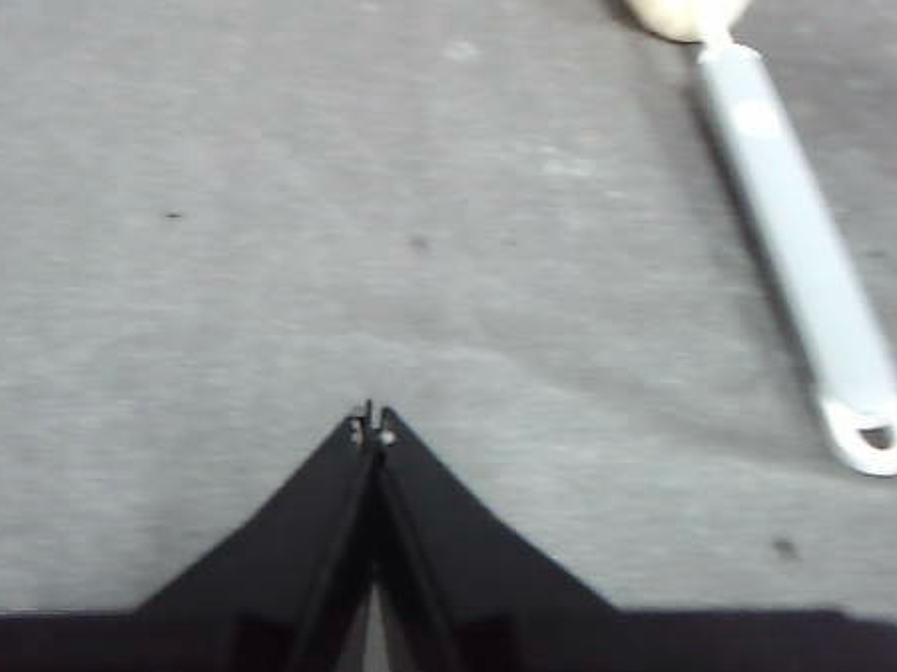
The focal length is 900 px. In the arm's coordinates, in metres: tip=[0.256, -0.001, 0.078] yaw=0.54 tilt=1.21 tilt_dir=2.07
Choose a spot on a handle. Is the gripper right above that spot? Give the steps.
Handle: pixel (860, 393)
Going straight down, the gripper lands at: (334, 644)
Gap right in the image ~ 0.130 m
Gap up in the image ~ 0.068 m
Image right, in the arm's axes = (cos(yaw), sin(yaw)) = (cos(0.54), sin(0.54)) = (0.858, 0.514)
Image up, in the arm's axes = (-sin(yaw), cos(yaw)) = (-0.514, 0.858)
Move = gap right * image right + gap up * image up = 0.130 * (0.858, 0.514) + 0.068 * (-0.514, 0.858) = (0.077, 0.125) m
Target = tip + move = (0.256, -0.001) + (0.077, 0.125) = (0.333, 0.124) m
Length of the move = sqrt(0.077**2 + 0.125**2) = 0.147 m
Lined up (within 0.02 m)? 0.147 >= 0.02, so no
